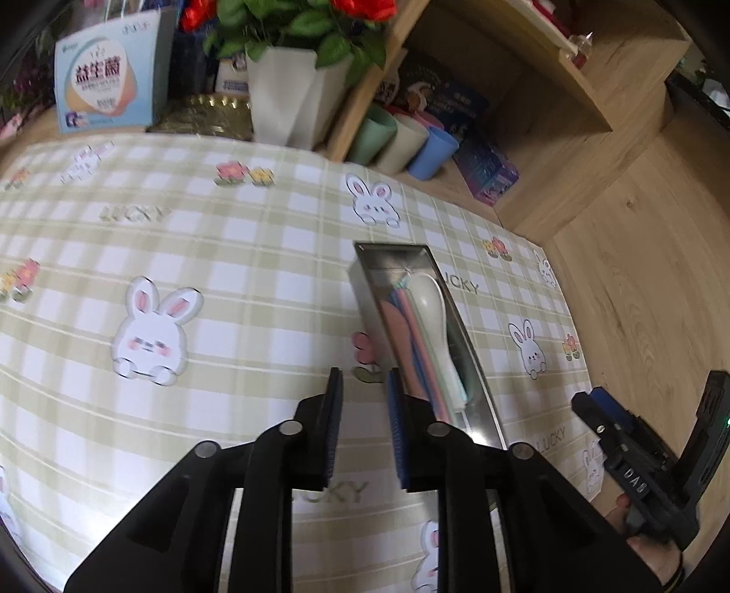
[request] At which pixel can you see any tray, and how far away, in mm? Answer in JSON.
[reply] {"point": [474, 365], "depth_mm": 257}
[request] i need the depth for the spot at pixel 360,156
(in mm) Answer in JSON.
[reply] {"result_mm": 421}
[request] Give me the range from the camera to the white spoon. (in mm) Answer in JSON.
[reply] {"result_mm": 283}
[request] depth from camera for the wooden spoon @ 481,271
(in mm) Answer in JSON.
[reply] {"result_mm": null}
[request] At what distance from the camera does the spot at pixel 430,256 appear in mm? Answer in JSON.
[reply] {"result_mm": 307}
